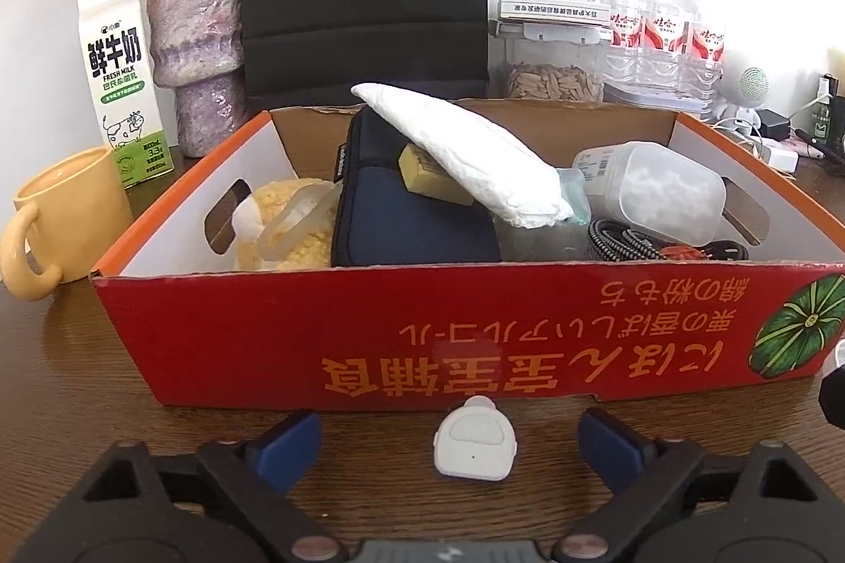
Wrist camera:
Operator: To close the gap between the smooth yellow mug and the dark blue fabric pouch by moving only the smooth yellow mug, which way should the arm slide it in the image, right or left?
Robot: Right.
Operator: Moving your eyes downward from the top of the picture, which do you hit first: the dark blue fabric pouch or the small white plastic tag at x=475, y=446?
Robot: The dark blue fabric pouch.
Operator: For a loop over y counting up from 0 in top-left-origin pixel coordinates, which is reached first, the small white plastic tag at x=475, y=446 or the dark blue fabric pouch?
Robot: The dark blue fabric pouch.
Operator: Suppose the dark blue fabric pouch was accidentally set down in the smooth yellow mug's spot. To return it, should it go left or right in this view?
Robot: Right.
